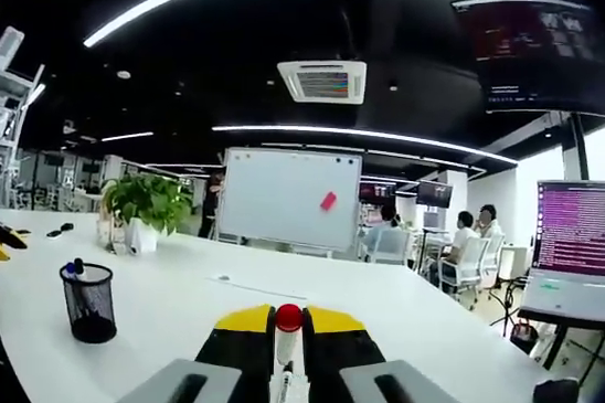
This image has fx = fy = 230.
Query: What's the whiteboard at pixel (276, 189)'s width (cm)? Tell me briefly.
Result: 58.8 cm
Query: how far the marker at pixel (288, 382) from the whiteboard at pixel (276, 189)
(in cm) Tell me briefly.
Result: It comes to 132.9 cm.
Query: Need depth of the plant at pixel (150, 198) from the camera. (in cm) Tell me briefly.
Result: Approximately 72.7 cm.
Query: how long the whiteboard at pixel (276, 189) is (cm)? Tell me briefly.
Result: Approximately 90.1 cm.
